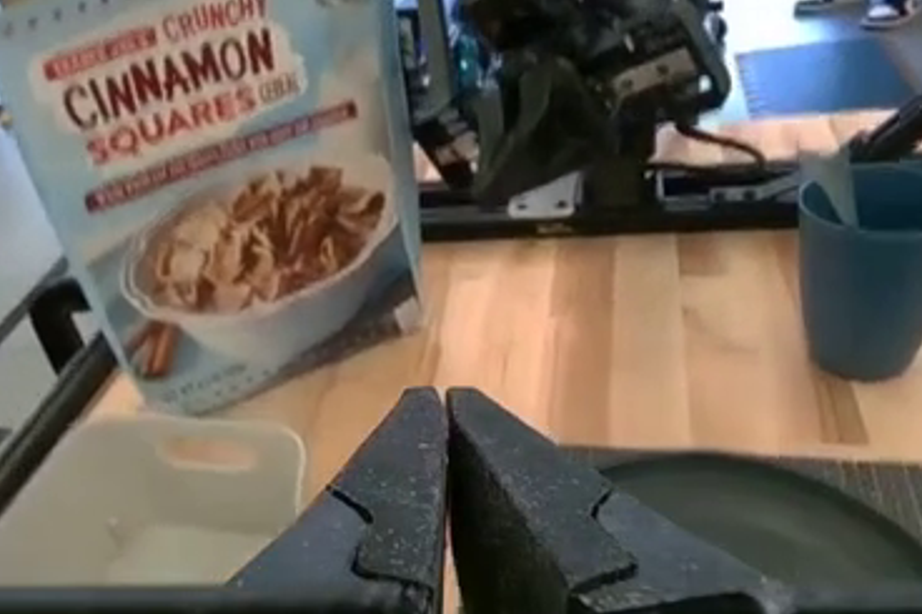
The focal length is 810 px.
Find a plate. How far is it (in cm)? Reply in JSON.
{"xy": [800, 530], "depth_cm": 37.2}
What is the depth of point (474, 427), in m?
0.09
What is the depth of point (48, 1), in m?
0.37
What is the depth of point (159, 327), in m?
0.50
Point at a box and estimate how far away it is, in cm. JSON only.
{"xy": [194, 53], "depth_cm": 42.3}
